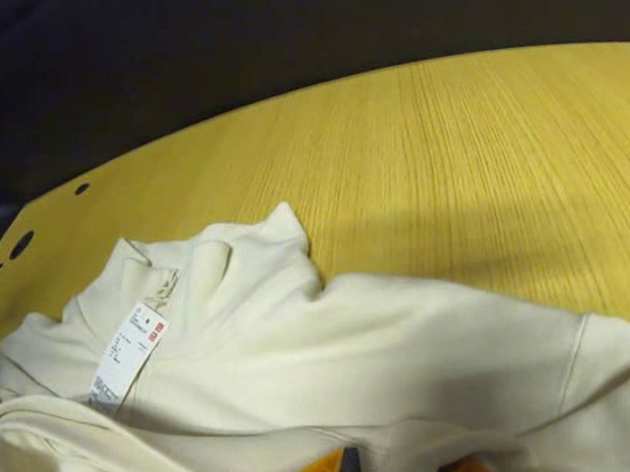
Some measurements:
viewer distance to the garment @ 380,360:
16.9cm
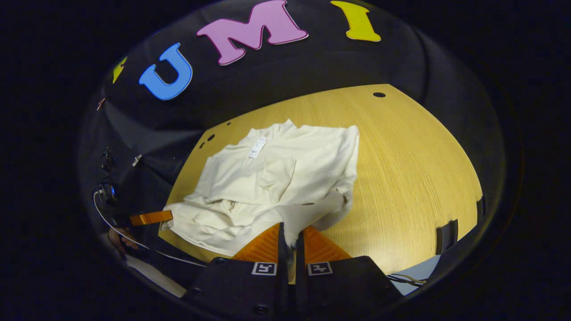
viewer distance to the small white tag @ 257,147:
45.7cm
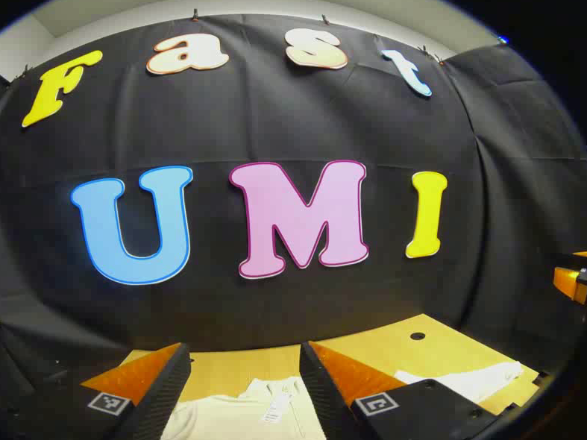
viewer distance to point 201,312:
55.9cm
